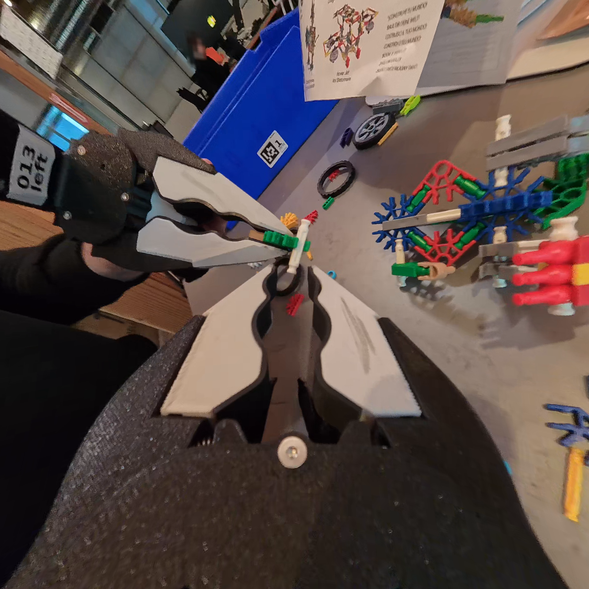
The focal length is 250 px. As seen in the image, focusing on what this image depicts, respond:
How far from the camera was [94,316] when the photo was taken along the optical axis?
8.107 ft

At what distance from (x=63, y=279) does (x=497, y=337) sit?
40.0 centimetres

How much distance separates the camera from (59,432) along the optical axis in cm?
17.9

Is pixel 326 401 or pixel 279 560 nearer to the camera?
pixel 279 560

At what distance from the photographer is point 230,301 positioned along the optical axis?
0.103 meters

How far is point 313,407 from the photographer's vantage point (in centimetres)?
18.3

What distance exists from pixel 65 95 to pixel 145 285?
569.1cm

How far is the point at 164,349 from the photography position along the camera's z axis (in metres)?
0.080

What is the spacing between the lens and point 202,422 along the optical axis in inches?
2.39

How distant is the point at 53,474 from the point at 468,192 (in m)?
0.310

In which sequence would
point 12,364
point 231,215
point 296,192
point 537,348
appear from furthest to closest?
point 296,192, point 12,364, point 231,215, point 537,348

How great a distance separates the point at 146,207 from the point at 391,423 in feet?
0.648

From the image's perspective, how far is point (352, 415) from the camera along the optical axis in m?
0.067

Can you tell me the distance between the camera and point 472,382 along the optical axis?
0.131 meters

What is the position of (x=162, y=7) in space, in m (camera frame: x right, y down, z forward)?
(-2.342, -5.089, 4.382)

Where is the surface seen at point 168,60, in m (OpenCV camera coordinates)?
(-2.462, -4.590, 4.843)

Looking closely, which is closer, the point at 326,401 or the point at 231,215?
the point at 326,401
